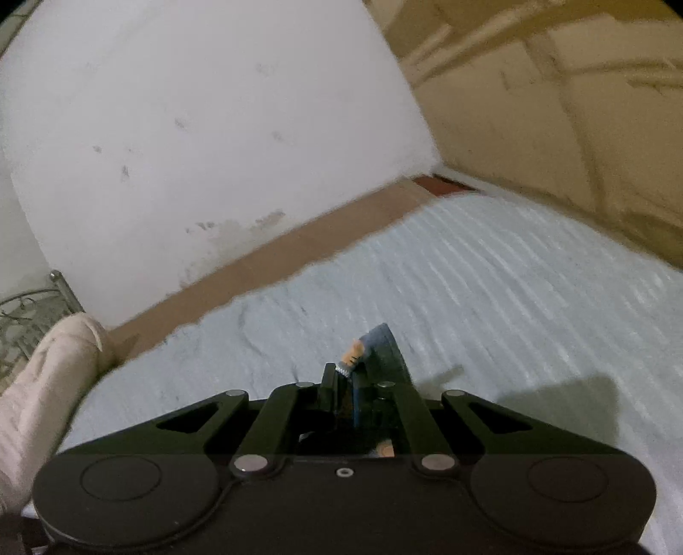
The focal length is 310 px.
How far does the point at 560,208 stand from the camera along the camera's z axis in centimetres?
53.0

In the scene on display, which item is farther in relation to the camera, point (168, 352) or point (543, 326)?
point (168, 352)

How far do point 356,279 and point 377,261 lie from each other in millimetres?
46

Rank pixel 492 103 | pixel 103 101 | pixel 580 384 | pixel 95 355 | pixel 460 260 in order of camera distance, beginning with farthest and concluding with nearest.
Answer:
pixel 103 101
pixel 95 355
pixel 492 103
pixel 460 260
pixel 580 384

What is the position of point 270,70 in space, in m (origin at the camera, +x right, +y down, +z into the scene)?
(-0.312, -0.939, 1.080)

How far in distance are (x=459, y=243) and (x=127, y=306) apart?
1.883m

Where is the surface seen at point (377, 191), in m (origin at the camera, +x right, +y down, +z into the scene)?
(0.133, -0.417, 1.259)

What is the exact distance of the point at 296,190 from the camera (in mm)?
1333

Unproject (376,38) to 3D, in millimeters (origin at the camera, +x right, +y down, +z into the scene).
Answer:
(131, -1067, 1016)

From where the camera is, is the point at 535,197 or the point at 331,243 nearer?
the point at 535,197

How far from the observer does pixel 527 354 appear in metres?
0.220

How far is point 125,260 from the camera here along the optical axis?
4.789ft

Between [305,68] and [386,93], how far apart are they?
35.8 cm

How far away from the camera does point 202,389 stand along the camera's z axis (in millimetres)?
429

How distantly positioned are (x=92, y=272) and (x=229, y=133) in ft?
3.942

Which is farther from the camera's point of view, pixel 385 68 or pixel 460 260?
pixel 385 68

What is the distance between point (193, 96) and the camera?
1.109 m

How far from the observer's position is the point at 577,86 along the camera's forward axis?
0.998 ft

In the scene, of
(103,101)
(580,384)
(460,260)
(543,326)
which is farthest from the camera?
(103,101)

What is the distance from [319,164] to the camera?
1.281 m

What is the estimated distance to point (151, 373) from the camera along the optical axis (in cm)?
59.7

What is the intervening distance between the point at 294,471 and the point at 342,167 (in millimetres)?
1358

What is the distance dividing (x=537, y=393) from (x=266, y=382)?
302 mm
